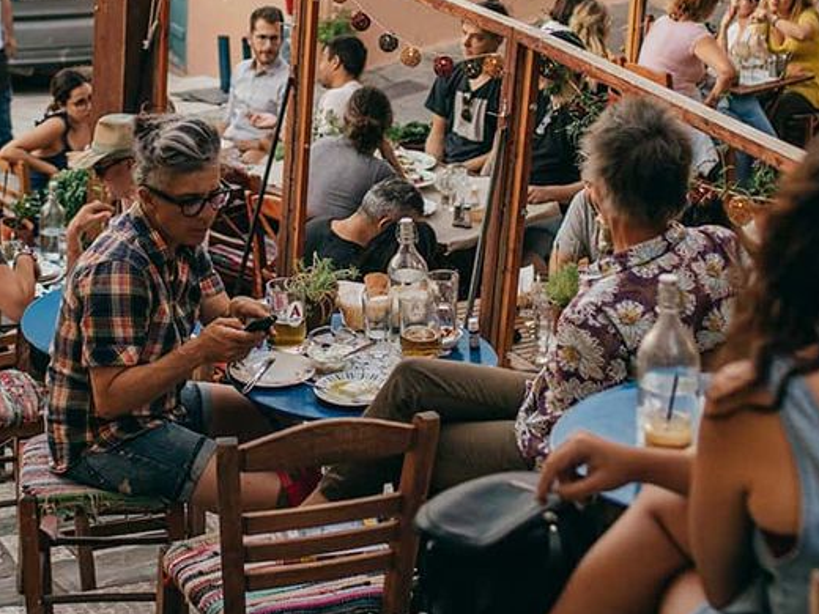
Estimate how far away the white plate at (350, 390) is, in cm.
612.5
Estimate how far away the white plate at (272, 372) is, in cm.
624.2
